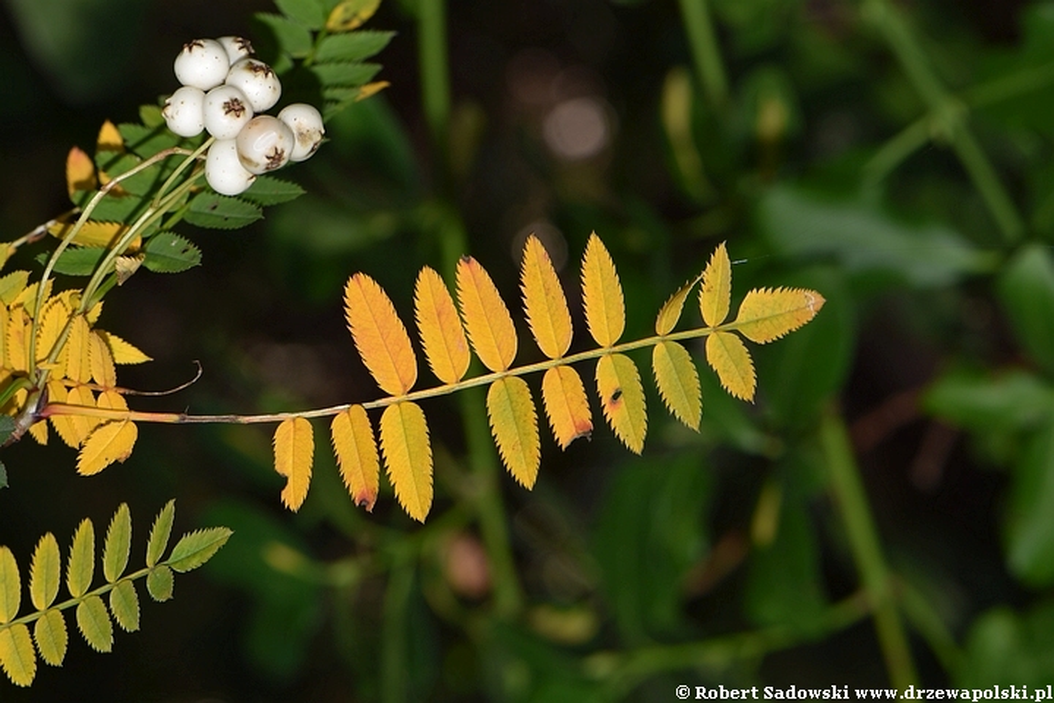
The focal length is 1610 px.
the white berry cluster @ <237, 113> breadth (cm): 2.3
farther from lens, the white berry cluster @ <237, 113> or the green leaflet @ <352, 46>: green leaflet
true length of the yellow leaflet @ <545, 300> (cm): 2.0
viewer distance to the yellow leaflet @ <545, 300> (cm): 25.3
